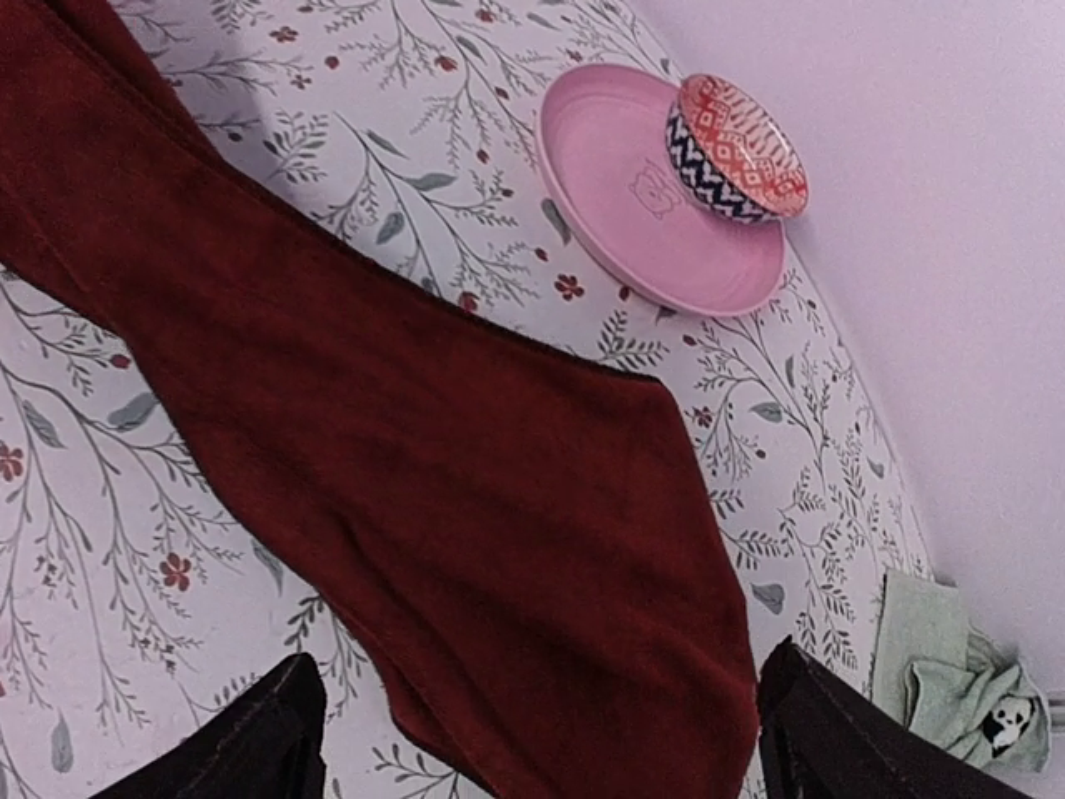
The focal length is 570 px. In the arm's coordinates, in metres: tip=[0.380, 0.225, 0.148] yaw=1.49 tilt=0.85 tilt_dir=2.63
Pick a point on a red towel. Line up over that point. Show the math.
Red towel: at (486, 495)
Where the gripper would land: (397, 625)
Gap right in the picture ~ 0.038 m
Gap up in the picture ~ 0.055 m
Picture right, in the arm's axes = (cos(yaw), sin(yaw)) = (cos(1.49), sin(1.49)) = (0.081, 0.997)
Picture up, in the arm's axes = (-sin(yaw), cos(yaw)) = (-0.997, 0.081)
Move = gap right * picture right + gap up * picture up = 0.038 * (0.081, 0.997) + 0.055 * (-0.997, 0.081) = (-0.052, 0.042) m
Target = tip + move = (0.380, 0.225) + (-0.052, 0.042) = (0.328, 0.267) m
Distance to move = sqrt((-0.052)**2 + 0.042**2) = 0.067 m
Lined up before moving (within 0.02 m)? 0.067 >= 0.02, so no
